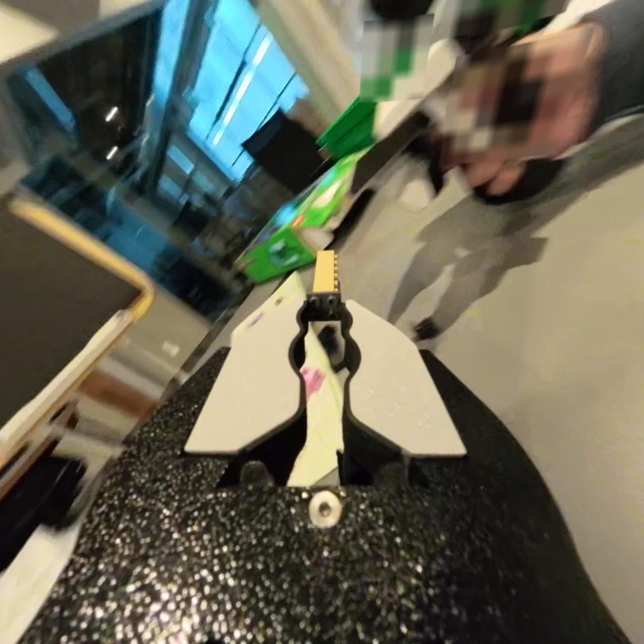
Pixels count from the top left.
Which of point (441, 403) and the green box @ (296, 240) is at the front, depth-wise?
I'd say point (441, 403).
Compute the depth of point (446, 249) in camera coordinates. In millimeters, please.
About 258 mm.
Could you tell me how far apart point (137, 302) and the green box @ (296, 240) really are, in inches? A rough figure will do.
11 in or so.
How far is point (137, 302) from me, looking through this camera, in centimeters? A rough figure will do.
Close to 42 cm.
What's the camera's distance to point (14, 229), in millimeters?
Looks like 376 mm.
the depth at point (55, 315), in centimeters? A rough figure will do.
About 37 cm from the camera.
